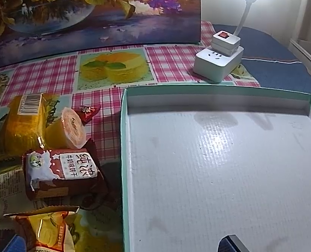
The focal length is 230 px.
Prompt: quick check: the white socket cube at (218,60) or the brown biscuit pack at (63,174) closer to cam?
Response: The brown biscuit pack.

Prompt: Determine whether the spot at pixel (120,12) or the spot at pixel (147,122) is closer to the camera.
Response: The spot at pixel (147,122).

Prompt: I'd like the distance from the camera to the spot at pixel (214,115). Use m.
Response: 0.289 m.

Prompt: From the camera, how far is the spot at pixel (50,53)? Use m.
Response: 0.396 m.

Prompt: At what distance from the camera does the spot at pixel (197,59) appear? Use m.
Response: 0.340 m.

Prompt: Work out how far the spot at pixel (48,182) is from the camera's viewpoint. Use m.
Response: 0.176 m.

